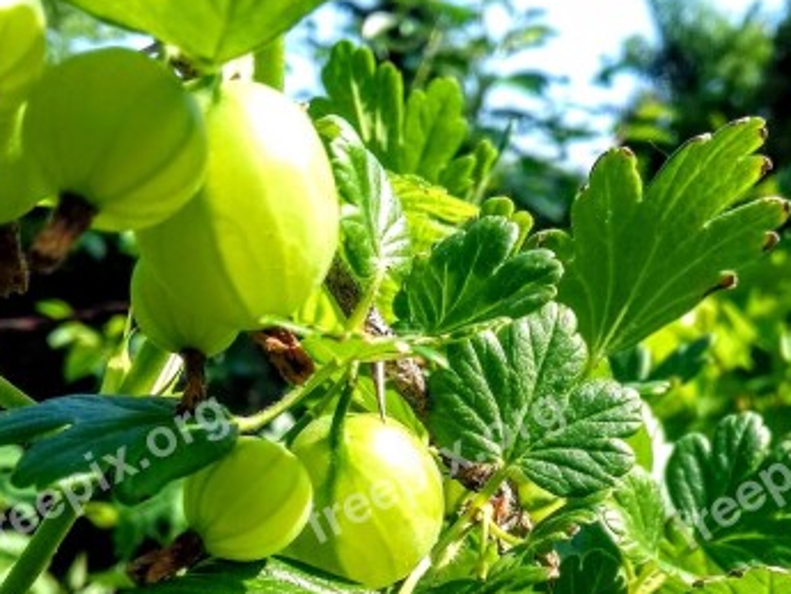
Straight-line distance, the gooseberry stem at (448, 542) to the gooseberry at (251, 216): 2 in.
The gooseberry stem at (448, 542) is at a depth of 8 in.
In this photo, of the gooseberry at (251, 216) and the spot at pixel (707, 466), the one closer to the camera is the gooseberry at (251, 216).
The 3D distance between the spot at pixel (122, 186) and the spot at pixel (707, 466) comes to 4 in.
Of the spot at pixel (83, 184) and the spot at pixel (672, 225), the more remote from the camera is the spot at pixel (672, 225).
